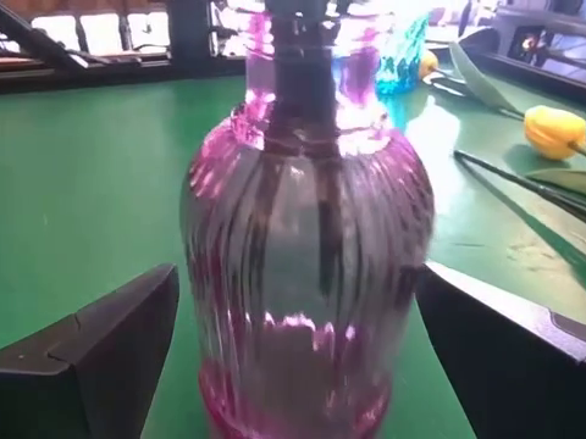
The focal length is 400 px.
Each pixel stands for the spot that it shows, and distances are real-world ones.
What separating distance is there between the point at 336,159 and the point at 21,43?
0.46 meters

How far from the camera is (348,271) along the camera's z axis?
87 mm

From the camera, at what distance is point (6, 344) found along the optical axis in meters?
0.16

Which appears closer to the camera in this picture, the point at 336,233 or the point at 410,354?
the point at 336,233

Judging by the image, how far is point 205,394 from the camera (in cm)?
13.1

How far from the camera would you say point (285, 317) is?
0.09 m

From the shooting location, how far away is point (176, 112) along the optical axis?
380 millimetres

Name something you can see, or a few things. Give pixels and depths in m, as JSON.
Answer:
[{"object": "vase", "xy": [302, 244], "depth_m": 0.084}]

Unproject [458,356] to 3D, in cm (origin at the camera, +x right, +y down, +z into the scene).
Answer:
(3.7, 3.1, 9.2)

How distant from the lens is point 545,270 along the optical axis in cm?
20.8

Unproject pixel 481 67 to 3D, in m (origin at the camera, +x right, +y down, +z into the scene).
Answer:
(0.248, -0.201, 0.534)

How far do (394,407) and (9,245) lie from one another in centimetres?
20.9

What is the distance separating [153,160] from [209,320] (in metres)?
0.22

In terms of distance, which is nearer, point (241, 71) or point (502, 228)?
point (502, 228)

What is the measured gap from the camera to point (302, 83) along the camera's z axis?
79mm

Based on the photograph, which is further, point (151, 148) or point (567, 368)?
point (151, 148)

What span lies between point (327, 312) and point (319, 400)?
0.03 meters

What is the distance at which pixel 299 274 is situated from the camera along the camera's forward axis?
0.284 ft
